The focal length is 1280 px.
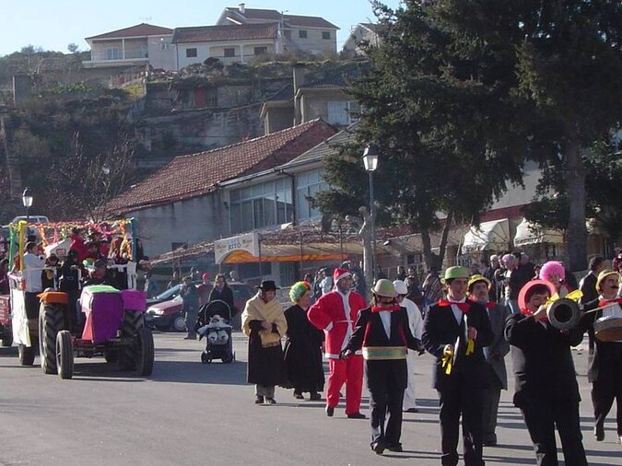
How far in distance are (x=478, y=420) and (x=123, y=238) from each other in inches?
532

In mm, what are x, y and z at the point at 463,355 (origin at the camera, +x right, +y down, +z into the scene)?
(1276, 1019, 10677)

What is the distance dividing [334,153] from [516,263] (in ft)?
69.7

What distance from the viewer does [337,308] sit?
15077 mm

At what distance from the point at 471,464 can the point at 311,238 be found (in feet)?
99.1

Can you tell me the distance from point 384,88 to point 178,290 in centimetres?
903

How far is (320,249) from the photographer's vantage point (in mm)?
40520

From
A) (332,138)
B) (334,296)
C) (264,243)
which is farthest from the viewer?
(332,138)

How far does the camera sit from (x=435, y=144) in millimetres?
34362

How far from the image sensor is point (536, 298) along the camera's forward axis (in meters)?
9.36

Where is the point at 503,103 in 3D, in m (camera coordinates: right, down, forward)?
(4.83, -3.25, 32.11)

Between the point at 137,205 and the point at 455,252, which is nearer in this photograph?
the point at 455,252

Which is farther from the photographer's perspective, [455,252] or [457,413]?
[455,252]

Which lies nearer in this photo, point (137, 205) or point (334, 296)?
point (334, 296)

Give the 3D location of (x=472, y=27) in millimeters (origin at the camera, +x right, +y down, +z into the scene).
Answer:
(4056, -5182, 32181)

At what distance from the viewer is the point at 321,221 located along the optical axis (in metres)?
46.5

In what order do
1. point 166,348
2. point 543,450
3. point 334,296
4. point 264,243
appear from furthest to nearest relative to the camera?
point 264,243, point 166,348, point 334,296, point 543,450

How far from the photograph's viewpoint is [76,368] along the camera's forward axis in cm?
2276

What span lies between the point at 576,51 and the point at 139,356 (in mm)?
14614

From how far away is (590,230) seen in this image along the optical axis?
37.3m

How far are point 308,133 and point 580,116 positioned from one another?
24.5m

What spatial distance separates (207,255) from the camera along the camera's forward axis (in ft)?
157

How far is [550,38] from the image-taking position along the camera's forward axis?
31930 millimetres
